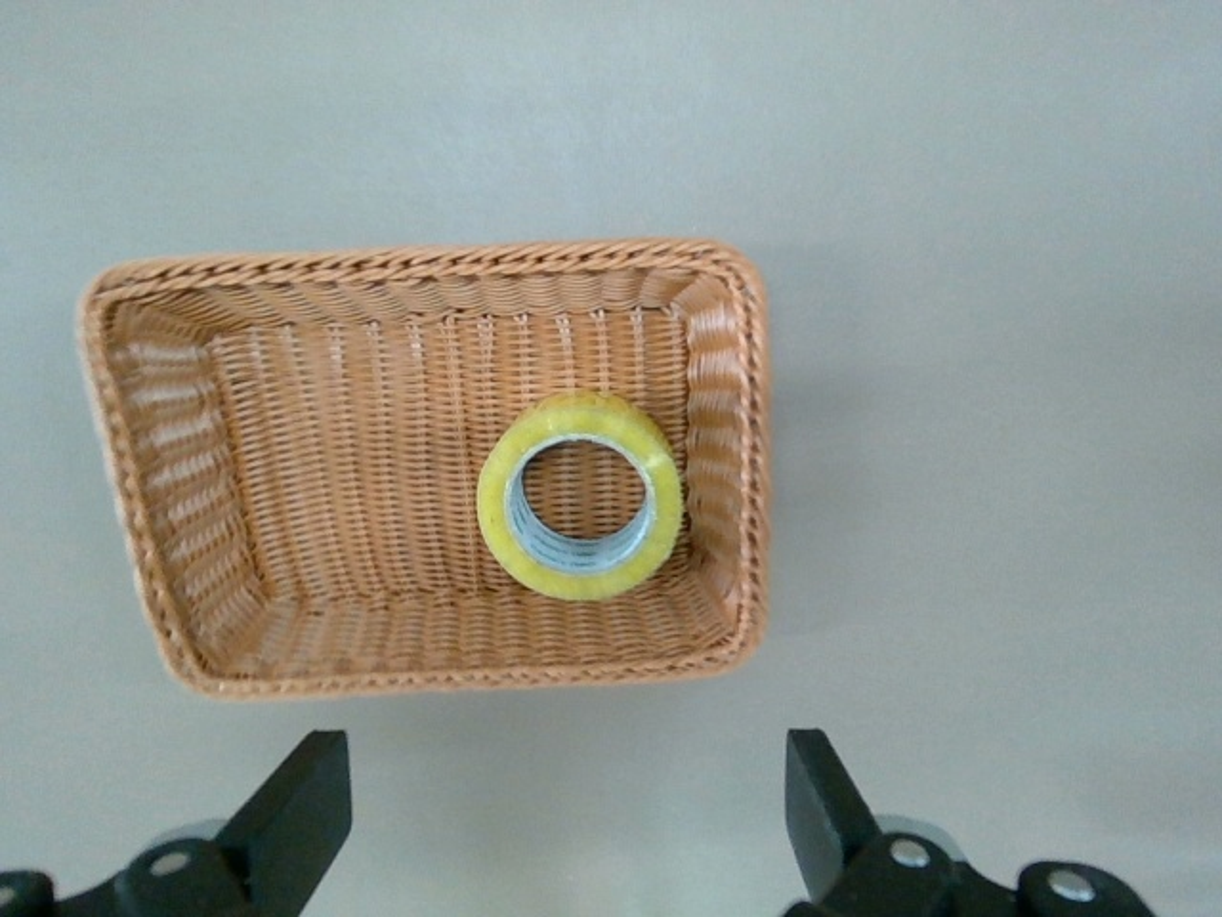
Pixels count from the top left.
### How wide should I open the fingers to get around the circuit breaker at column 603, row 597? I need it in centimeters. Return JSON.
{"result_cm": null}

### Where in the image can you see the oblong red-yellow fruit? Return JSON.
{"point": null}

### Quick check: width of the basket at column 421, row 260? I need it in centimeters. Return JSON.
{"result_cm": 23.9}

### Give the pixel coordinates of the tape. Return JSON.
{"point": [573, 581]}

